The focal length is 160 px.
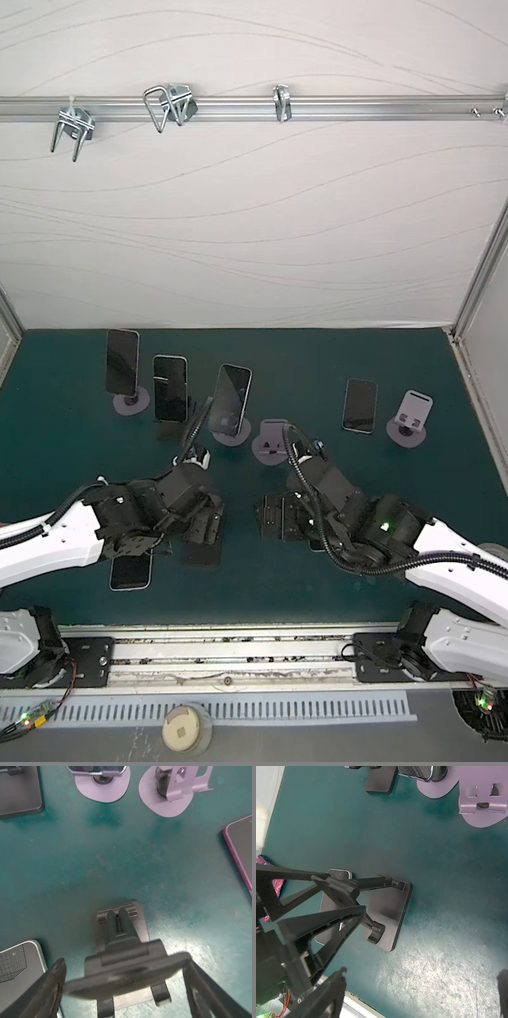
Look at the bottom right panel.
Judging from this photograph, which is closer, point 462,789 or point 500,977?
point 500,977

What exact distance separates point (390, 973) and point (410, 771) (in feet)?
0.986

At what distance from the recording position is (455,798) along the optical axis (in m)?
0.242

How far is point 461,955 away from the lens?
8.21 inches

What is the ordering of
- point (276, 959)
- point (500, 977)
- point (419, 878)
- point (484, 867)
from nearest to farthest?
point (500, 977), point (276, 959), point (484, 867), point (419, 878)

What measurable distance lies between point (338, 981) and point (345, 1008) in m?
0.275

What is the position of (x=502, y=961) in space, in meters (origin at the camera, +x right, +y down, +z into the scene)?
(0.152, 0.083, 0.177)

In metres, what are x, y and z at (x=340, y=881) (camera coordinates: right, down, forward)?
(-0.046, -0.012, 0.211)

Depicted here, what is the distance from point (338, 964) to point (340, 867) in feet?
0.607

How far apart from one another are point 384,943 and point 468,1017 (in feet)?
0.513

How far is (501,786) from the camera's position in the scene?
0.512 feet

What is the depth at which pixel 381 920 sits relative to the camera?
295mm

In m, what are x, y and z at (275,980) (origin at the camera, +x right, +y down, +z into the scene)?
(-0.079, 0.064, 0.151)

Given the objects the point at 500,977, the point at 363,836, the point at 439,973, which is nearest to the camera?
the point at 500,977

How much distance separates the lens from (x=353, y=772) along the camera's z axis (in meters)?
0.406

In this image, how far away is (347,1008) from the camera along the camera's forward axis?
0.324 metres

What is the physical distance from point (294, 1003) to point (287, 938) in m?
0.340

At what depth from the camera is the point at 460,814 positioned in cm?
23.3

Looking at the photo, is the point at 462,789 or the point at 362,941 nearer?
the point at 462,789

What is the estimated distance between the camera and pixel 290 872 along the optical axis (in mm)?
215

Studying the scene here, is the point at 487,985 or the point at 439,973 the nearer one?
the point at 487,985

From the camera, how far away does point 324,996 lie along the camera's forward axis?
86mm

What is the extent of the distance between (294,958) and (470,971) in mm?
197
